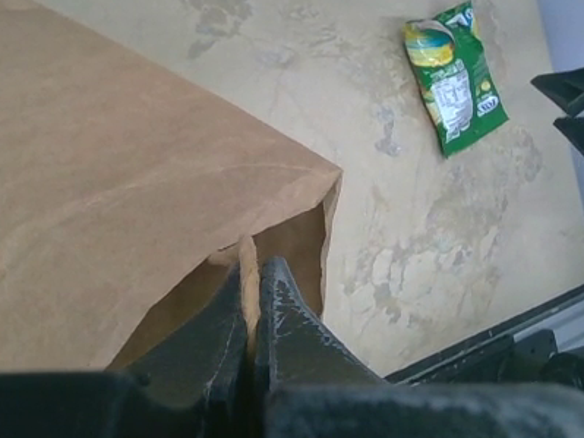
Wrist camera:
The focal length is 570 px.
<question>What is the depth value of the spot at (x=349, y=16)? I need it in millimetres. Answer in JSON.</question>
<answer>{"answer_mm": 639}</answer>
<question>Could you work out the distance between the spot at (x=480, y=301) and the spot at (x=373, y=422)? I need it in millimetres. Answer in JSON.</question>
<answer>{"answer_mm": 730}</answer>
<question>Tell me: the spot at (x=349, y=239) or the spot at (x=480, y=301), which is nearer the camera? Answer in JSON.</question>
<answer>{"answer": "spot at (x=349, y=239)"}</answer>
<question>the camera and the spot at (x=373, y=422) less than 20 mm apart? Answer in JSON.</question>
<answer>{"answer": false}</answer>
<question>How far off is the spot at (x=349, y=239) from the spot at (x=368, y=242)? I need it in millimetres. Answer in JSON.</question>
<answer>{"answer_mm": 26}</answer>
